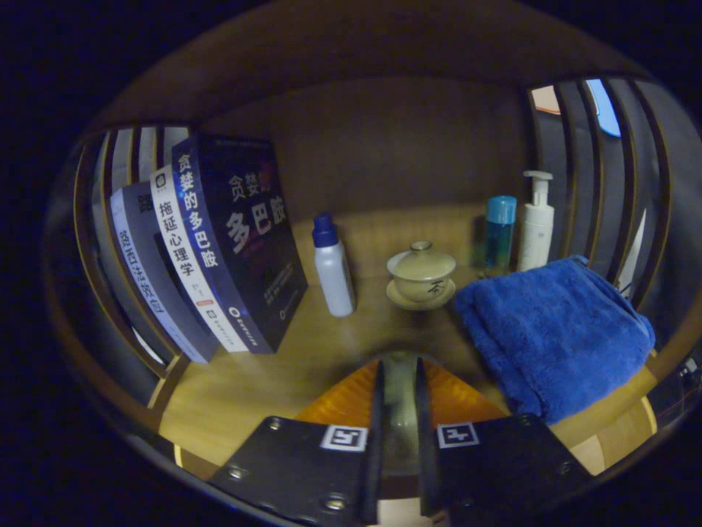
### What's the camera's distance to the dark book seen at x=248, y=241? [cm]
approx. 23.9 cm

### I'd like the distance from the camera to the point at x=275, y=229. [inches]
approx. 11.9 in

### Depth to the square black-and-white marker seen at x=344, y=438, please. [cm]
approx. 5.5 cm

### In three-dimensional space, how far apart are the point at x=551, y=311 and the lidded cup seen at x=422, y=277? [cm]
approx. 13.9 cm

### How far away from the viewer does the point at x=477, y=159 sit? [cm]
approx. 28.6 cm

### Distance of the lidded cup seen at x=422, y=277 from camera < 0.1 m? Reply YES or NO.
NO

